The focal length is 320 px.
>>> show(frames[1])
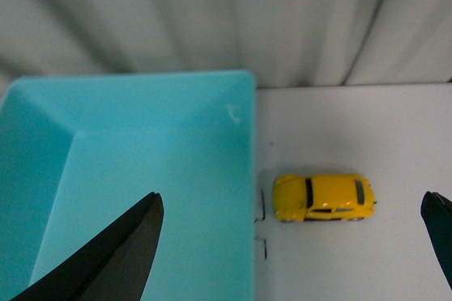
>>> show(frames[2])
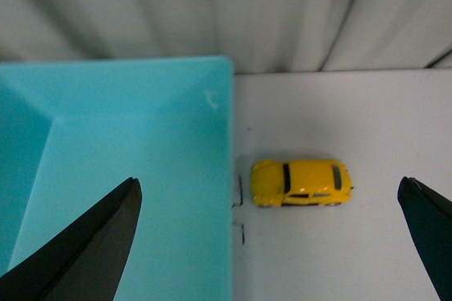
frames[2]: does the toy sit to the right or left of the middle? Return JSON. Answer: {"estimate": "right"}
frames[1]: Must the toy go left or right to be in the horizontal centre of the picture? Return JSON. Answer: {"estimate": "left"}
